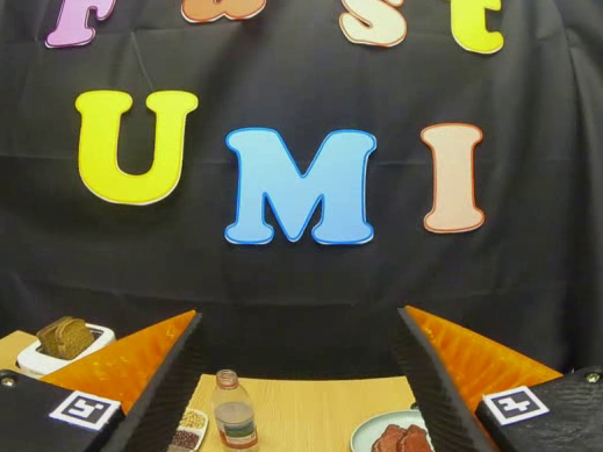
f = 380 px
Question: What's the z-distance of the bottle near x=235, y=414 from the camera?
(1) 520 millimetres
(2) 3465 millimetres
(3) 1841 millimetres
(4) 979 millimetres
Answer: 1

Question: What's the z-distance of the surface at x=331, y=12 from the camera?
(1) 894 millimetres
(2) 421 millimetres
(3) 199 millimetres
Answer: 1

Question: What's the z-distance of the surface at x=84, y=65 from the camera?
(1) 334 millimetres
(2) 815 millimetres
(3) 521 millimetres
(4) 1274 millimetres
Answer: 2

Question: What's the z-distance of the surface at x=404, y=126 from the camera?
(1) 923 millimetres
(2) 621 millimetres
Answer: 1

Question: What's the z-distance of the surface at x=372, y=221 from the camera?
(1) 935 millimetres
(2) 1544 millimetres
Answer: 1

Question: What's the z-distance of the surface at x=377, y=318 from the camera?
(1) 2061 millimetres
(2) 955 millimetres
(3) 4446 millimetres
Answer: 2

